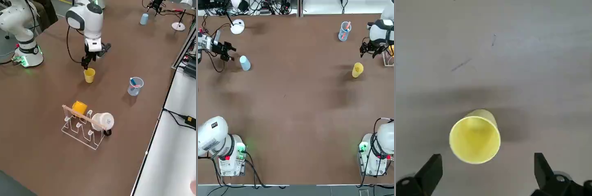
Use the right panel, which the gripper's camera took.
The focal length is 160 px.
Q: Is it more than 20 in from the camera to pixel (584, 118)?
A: No.
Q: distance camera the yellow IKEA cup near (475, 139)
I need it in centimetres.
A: 29.2 cm or so.
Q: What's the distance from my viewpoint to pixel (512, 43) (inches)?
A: About 11.1 in.
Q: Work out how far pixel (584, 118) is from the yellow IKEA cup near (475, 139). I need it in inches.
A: Roughly 8.4 in in a straight line.
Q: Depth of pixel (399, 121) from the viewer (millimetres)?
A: Approximately 320 mm.
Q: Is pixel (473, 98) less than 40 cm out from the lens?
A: Yes.
